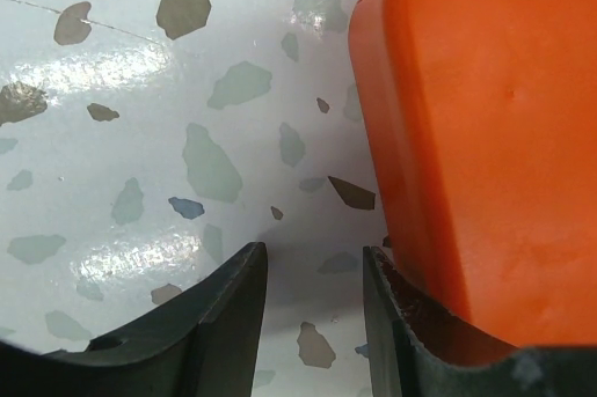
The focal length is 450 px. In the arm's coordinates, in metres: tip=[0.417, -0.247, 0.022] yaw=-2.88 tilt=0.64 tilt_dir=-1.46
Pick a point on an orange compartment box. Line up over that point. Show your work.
Orange compartment box: at (525, 38)
Going straight down, the gripper lands at: (312, 248)
Offset right in the image ≈ 0.033 m
Offset up in the image ≈ 0.063 m
Image right, in the arm's axes = (cos(yaw), sin(yaw)) = (cos(-2.88), sin(-2.88)) = (-0.966, -0.259)
Image up, in the arm's axes = (-sin(yaw), cos(yaw)) = (0.259, -0.966)
Move = offset right * image right + offset up * image up = 0.033 * (-0.966, -0.259) + 0.063 * (0.259, -0.966) = (-0.016, -0.069) m
Goal = tip + move = (0.417, -0.247) + (-0.016, -0.069) = (0.401, -0.316) m
Length of the move = sqrt((-0.016)^2 + (-0.069)^2) = 0.071 m
Lined up already (within 0.02 m)? 0.071 >= 0.02, so no
